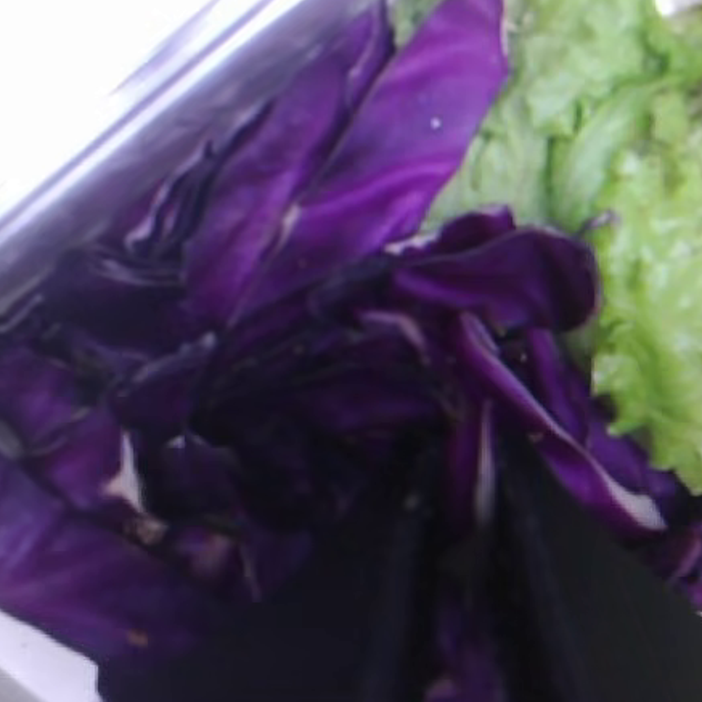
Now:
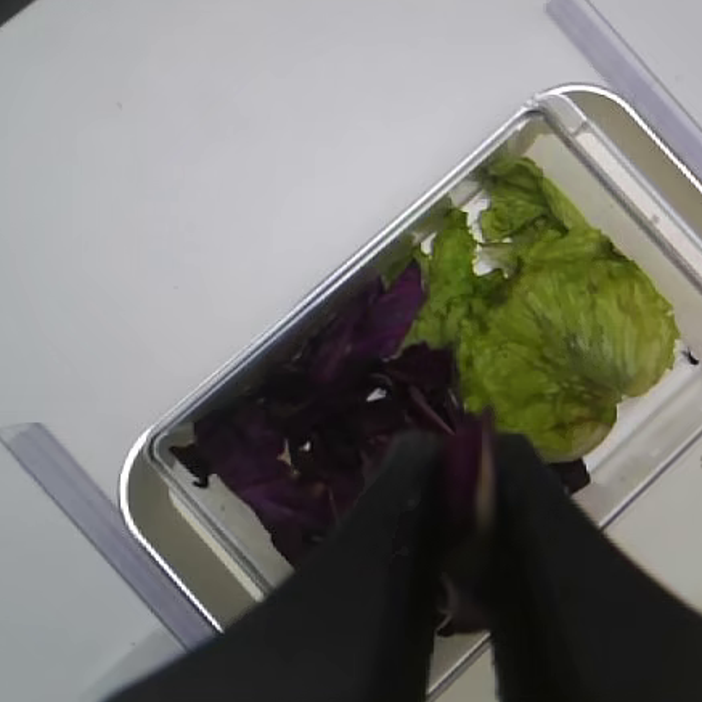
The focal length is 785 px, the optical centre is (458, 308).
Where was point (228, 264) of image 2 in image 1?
out of view
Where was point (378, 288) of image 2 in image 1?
[380, 37]
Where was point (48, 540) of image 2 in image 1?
out of view
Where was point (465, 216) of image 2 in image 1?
out of view
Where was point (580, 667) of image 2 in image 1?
on the gripper
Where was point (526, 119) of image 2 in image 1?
out of view
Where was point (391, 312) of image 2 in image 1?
[415, 115]
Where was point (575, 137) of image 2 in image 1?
out of view
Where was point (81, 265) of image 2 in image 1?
out of view
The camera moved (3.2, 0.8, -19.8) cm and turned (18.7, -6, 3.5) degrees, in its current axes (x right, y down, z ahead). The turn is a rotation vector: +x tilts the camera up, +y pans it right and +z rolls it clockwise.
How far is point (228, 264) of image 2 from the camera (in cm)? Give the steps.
Match in image 1: out of view, so can't triangulate
Estimated depth: about 32.4 cm
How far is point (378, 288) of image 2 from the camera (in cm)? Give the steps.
Match in image 1: (380, 37)
Lens distortion: small
Corrected for the turn = (380, 37) rotated by (-18.7, 6, -3.5) degrees = (457, 306)
Disparity in x = 457 - 378 = 79 px
Pixels from centre = 457 - 458 = -1 px
Depth = (focal length * move right - pixels from centre * move ahead) / disparity = (785 * 3.2 - (-1) * (-19.8)) / 79 = (2512 - 19.8) / 79 = 2492.2 / 79 = 31.5 cm
